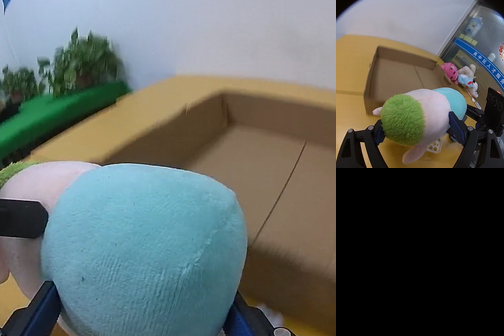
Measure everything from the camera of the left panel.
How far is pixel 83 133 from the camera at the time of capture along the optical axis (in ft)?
2.10

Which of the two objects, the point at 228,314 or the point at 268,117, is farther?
the point at 268,117

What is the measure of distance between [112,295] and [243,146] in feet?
1.25

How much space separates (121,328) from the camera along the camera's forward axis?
8.0cm

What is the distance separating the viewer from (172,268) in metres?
0.08

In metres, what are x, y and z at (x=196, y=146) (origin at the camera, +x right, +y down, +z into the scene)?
(0.048, -0.037, 0.423)

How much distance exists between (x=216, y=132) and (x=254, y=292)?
1.072ft

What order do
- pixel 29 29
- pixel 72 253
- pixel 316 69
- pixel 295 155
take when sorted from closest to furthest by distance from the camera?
pixel 72 253 → pixel 295 155 → pixel 316 69 → pixel 29 29

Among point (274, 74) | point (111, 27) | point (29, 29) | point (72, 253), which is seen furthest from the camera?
point (29, 29)

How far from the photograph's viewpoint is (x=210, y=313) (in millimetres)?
84

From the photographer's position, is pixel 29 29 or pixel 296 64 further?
pixel 29 29

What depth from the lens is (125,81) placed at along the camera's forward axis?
4.426 feet

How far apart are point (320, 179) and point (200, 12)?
0.88m

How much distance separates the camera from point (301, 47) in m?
0.73

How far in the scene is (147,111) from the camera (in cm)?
69.3

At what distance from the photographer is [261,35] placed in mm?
800

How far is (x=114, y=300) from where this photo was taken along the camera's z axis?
0.267 ft

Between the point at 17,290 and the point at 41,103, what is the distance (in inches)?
55.55

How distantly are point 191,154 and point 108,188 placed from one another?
0.32 meters

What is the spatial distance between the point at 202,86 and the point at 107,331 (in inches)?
34.39

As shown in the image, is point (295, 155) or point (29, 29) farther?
point (29, 29)

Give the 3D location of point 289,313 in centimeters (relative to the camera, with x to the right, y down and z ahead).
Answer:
(11.1, 11.8, 17.0)

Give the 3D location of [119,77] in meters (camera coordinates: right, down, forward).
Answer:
(-0.260, -0.530, 1.351)
